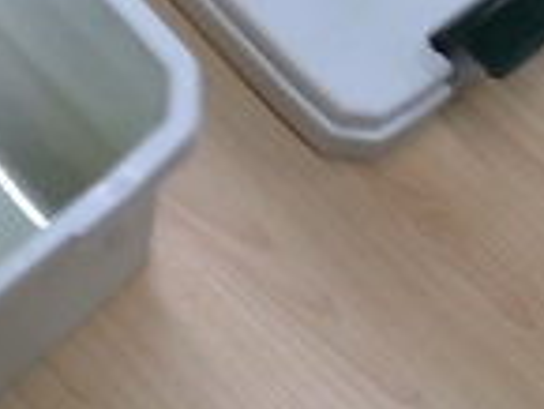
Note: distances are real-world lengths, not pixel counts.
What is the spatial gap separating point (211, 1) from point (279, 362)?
150 millimetres

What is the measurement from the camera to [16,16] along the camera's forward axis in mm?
258

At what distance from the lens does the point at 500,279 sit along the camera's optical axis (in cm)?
33.7

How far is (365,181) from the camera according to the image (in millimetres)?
343

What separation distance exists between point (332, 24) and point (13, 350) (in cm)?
17.7

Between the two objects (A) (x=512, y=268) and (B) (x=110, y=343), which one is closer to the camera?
(B) (x=110, y=343)

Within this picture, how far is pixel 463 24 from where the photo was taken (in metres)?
0.33

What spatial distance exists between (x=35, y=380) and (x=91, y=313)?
0.03 metres

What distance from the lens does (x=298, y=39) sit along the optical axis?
329mm

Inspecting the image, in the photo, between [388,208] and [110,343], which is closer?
[110,343]

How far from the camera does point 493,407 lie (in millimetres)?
318

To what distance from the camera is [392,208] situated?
0.34 meters

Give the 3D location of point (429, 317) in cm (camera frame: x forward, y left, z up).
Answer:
(32.7, -6.2, -4.5)

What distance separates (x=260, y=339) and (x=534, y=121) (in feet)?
0.51

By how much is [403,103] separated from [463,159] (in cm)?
4.5

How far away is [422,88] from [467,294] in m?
0.08

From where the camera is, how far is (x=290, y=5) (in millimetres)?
334

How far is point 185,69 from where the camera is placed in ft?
0.67

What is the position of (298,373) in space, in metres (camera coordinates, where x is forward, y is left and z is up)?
(0.310, -0.010, -0.065)

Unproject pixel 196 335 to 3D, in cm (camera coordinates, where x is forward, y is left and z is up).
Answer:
(30.9, 2.9, -5.1)
